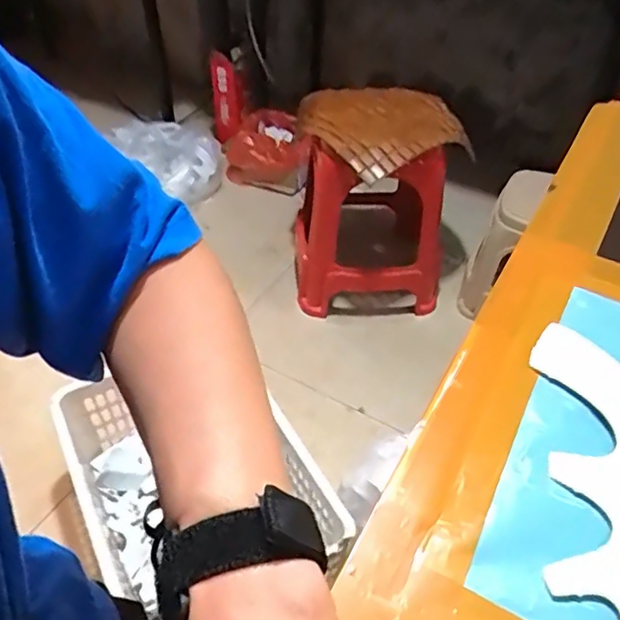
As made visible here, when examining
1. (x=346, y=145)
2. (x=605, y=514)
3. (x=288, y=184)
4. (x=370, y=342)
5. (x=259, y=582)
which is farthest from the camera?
(x=288, y=184)

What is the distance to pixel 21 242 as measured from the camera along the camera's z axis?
0.234 metres

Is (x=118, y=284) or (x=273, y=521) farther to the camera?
(x=118, y=284)

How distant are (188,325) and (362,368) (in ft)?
3.563

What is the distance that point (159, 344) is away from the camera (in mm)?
270

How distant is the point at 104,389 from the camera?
0.980 meters

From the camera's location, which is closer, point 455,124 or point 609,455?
point 609,455

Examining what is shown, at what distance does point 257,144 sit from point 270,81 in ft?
0.938

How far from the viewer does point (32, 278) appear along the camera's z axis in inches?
9.64

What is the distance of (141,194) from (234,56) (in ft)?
5.129

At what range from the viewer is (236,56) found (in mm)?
1674

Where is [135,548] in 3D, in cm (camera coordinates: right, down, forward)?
(-27.6, 37.7, 92.4)

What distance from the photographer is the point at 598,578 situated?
0.820 feet

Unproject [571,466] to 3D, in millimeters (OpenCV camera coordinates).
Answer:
(129, 77, 288)

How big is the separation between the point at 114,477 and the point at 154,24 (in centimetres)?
131.8

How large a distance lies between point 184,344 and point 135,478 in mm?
843

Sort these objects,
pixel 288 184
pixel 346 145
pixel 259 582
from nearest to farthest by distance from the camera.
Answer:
1. pixel 259 582
2. pixel 346 145
3. pixel 288 184

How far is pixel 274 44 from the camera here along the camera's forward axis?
1764mm

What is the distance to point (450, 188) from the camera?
1.868 m

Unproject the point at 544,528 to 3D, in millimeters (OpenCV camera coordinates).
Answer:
(108, 101, 269)

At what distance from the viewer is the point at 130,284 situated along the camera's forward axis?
27.8 cm

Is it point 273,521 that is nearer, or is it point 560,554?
point 273,521

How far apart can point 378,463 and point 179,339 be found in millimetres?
697
